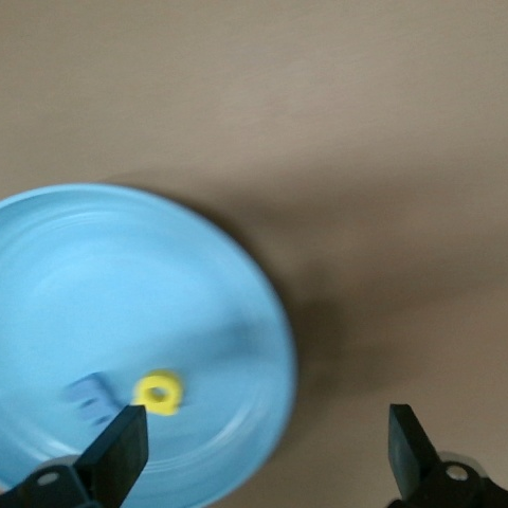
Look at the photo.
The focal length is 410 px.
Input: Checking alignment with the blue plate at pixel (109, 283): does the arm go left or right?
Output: Easy: left.
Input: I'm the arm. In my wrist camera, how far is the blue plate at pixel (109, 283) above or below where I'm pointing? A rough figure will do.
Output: I'd say 44 millimeters up.
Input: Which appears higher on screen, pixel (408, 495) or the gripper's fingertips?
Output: The gripper's fingertips are higher in the 2D image.
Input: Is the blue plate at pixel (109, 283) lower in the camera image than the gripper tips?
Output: No.
